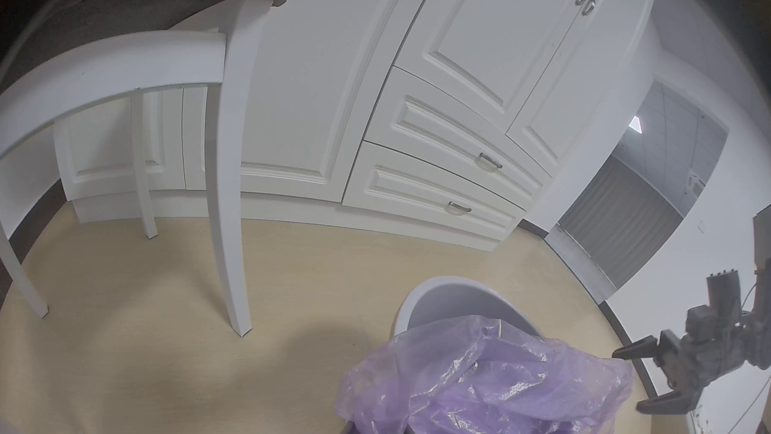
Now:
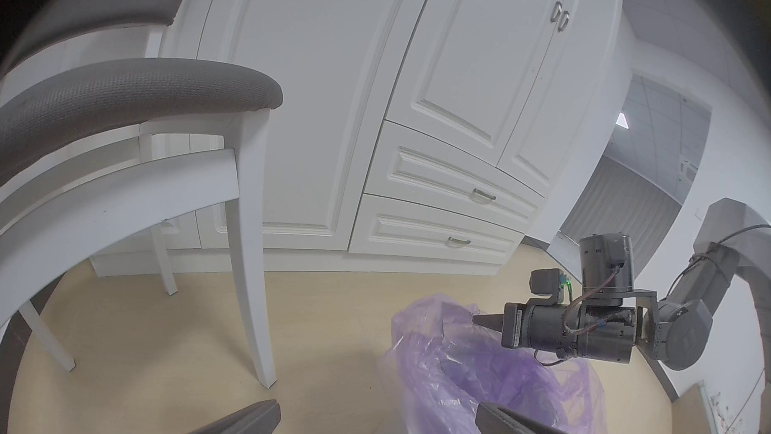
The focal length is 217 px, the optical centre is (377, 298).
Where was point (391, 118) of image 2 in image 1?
[401, 65]
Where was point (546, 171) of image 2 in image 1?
[555, 150]
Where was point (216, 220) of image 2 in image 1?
[201, 155]
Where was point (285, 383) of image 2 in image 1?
[261, 332]
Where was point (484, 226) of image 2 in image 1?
[487, 196]
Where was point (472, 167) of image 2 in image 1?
[480, 130]
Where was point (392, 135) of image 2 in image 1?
[400, 82]
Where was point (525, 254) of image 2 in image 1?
[522, 238]
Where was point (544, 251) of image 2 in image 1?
[541, 239]
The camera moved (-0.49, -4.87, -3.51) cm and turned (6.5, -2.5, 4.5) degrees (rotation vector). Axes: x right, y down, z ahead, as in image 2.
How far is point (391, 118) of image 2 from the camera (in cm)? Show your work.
Same point in image 1: (401, 65)
Lens distortion: too large to triangulate
Estimated depth: about 39.9 cm
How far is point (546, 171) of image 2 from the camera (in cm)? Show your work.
Same point in image 1: (555, 150)
Lens distortion: too large to triangulate
Estimated depth: about 62.8 cm
